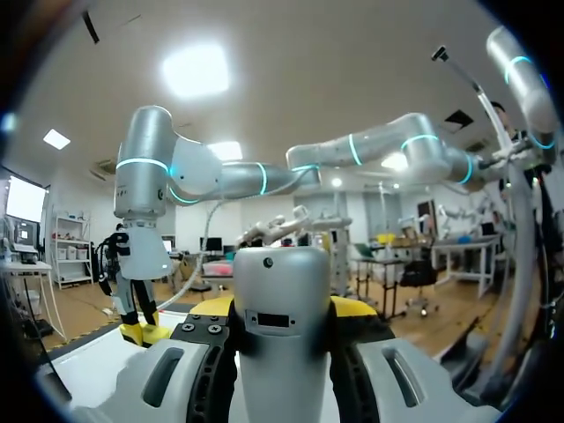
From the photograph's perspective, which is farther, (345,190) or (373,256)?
(345,190)

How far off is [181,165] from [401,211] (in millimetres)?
5608

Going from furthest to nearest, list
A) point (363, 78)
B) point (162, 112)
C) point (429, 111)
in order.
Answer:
point (429, 111), point (363, 78), point (162, 112)

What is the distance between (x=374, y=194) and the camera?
4840 mm

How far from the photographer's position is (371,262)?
1902 millimetres

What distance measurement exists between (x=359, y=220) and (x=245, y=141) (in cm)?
372.7

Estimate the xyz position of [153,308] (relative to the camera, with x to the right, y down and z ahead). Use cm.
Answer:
(-24.3, 16.7, 24.9)

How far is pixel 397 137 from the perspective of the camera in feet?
1.35

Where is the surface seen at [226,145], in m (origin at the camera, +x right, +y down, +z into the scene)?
(-1.009, -1.225, 2.892)

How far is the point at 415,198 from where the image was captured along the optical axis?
15.660 ft

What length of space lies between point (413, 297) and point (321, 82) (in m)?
3.12

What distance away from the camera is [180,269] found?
306.7 cm

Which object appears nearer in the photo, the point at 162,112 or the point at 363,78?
the point at 162,112

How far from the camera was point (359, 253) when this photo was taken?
2317 millimetres

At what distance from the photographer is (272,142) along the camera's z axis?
2.97 metres

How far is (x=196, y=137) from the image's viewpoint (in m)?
2.52

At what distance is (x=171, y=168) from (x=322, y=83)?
2.12 metres
